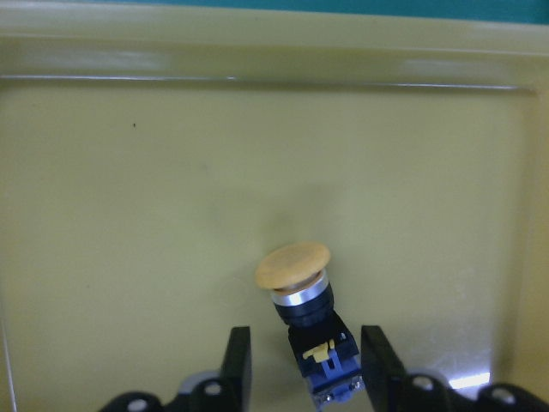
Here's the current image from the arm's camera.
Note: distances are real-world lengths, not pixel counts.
distance the spot at column 260, row 45 and the spot at column 244, row 125 Answer: 4.2 cm
Ranking the spot at column 235, row 373 and the spot at column 136, row 370 by distance from the camera, which comes out farther? Answer: The spot at column 136, row 370
For this image, determine the depth of the spot at column 260, row 45. Answer: 16.5 cm
I wonder if the spot at column 526, row 62 is further away from the camera than the spot at column 467, row 259. Answer: No
The spot at column 244, row 125: how much farther than the spot at column 377, row 334? Answer: 4.6 cm
Can you estimate how far the spot at column 526, row 62 is from the spot at column 136, row 370? Answer: 24.8 cm
